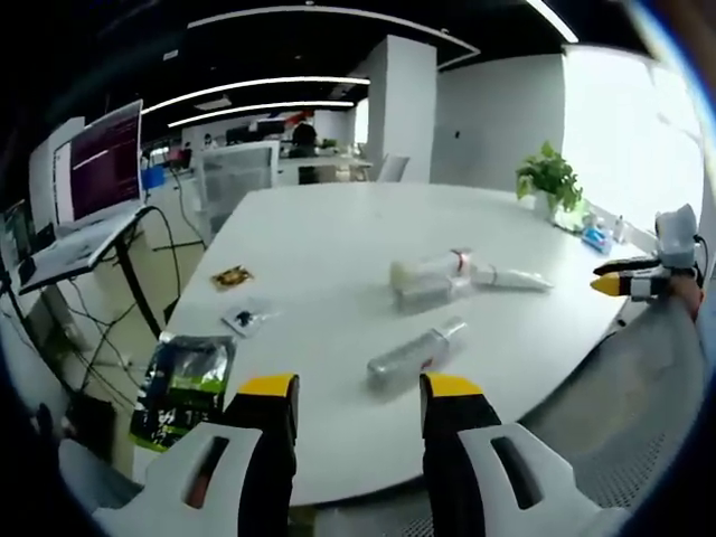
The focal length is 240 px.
Check whether the distance from the camera to the spot at pixel (205, 112) exceeds 2 m. Answer yes or no.
Answer: yes
Which object has the greater depth, the spot at pixel (303, 349) or the spot at pixel (229, 99)?
Answer: the spot at pixel (229, 99)
How much distance separates the camera from the spot at pixel (445, 157)? Give it in m.
Answer: 3.42 m
